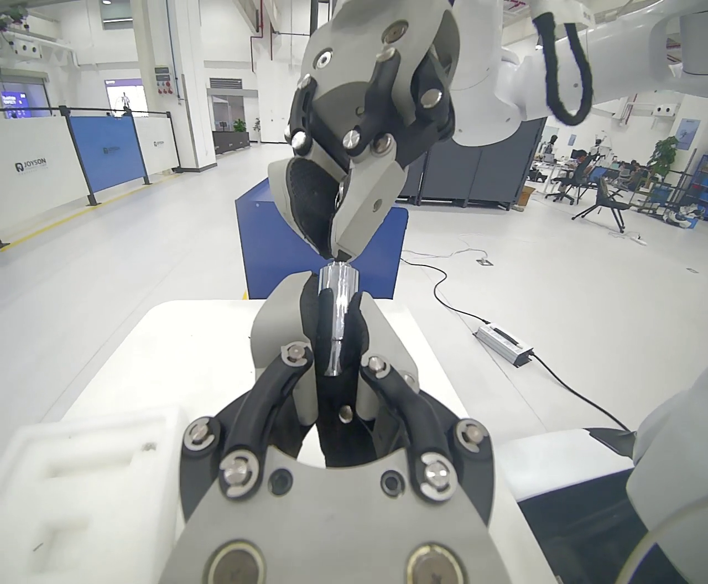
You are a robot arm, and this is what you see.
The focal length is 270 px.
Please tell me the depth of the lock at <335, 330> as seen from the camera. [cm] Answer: 11 centimetres
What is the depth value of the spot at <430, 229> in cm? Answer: 318 centimetres
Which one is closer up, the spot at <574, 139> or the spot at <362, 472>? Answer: the spot at <362, 472>
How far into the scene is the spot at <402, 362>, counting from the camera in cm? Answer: 9 centimetres
